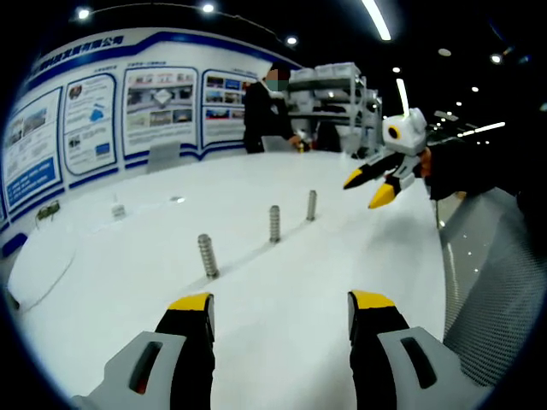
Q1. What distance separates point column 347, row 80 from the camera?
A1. 1.886 m

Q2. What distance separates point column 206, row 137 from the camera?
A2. 2.084 m

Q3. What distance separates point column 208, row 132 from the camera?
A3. 2.074 m

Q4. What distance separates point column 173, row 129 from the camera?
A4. 1.709 m

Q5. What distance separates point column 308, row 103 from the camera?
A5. 2.393 m

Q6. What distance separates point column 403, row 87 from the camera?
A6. 3.150 m

